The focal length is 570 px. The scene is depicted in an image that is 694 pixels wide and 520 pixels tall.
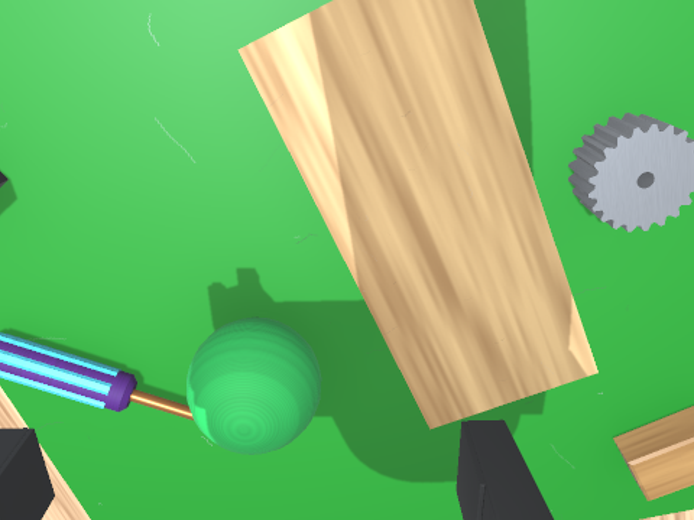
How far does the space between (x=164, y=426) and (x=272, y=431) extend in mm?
105

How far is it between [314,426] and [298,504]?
60 millimetres

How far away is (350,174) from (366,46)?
0.118 ft

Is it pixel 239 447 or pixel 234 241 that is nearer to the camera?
pixel 239 447

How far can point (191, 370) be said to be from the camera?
0.25 m

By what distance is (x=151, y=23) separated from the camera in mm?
224

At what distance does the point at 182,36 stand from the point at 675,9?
0.19m

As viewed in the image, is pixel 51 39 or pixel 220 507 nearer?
pixel 51 39

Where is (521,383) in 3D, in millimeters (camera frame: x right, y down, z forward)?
(61, 44, 202)

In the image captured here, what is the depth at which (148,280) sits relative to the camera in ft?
0.90

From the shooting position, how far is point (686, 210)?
0.846 feet

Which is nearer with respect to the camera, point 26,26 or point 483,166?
point 483,166

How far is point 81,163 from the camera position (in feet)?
0.81

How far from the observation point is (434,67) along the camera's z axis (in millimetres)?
157

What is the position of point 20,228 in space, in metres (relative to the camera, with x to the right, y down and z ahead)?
(-0.153, -0.015, 0.261)

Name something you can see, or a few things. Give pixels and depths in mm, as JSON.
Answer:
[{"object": "block", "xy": [427, 197], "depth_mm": 173}, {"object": "screwdriver", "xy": [67, 374], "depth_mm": 273}, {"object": "gear", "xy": [632, 156], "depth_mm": 224}, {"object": "ball", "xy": [253, 386], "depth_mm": 231}]

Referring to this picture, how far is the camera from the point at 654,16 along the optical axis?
0.735 ft

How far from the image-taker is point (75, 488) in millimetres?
331
